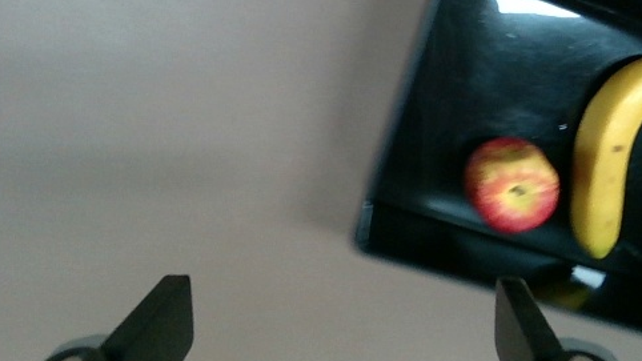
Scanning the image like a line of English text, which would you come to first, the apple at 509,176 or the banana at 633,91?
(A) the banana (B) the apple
B
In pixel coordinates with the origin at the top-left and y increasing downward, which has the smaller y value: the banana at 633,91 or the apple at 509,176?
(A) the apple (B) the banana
B
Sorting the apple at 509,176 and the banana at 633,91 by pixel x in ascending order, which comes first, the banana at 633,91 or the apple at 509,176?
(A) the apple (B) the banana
A
